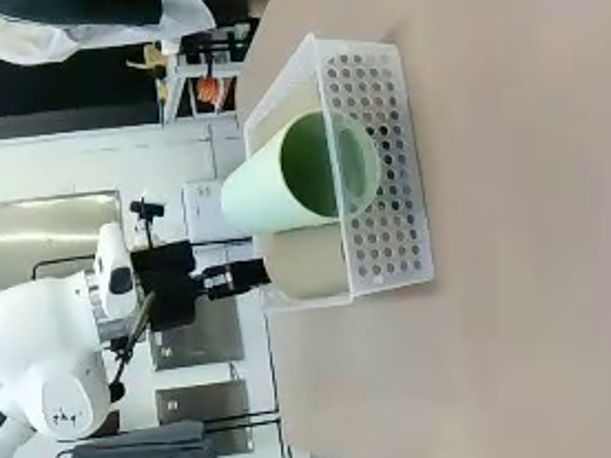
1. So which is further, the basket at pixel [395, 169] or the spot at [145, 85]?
spot at [145, 85]
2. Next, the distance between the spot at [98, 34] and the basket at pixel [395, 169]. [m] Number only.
2.00
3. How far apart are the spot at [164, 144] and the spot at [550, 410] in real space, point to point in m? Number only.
4.19
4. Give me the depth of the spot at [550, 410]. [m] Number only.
0.47
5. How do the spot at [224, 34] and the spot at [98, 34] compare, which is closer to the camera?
spot at [98, 34]
